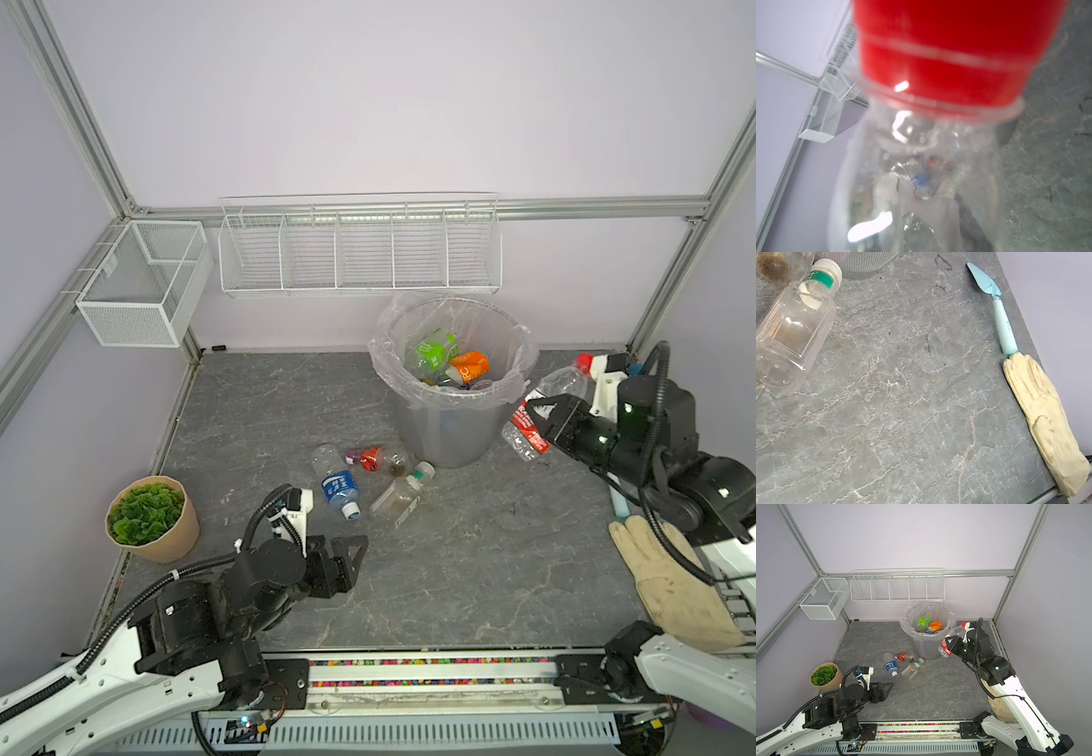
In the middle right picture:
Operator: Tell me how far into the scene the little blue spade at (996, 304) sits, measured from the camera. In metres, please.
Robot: Its depth is about 0.640 metres.
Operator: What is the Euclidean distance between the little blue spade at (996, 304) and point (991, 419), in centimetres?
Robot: Roughly 22.4 centimetres in a straight line.
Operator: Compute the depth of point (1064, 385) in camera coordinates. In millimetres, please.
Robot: Point (1064, 385) sits about 809 millimetres away.
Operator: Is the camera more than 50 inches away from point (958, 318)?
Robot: nope
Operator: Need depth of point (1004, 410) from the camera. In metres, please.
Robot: It's about 0.578 metres away.
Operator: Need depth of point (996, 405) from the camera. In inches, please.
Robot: Approximately 22.3 inches.
